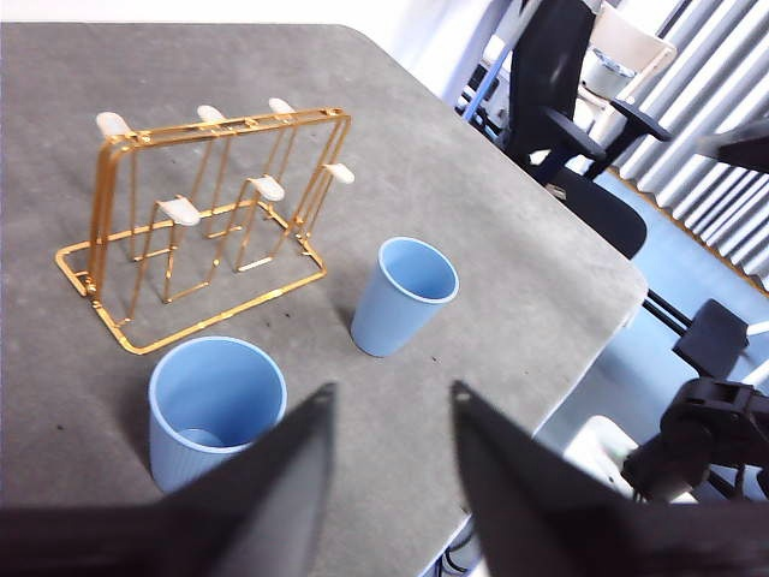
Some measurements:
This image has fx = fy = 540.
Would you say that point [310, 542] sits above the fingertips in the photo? No.
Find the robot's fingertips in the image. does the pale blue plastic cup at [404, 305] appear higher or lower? In the image, the pale blue plastic cup at [404, 305] appears higher than the robot's fingertips.
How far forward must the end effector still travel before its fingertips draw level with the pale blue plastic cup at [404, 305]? Approximately 34.2 cm.
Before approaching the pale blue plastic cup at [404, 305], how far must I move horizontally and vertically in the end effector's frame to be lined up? Move the gripper 1.0 cm to the right and 11.5 cm down.
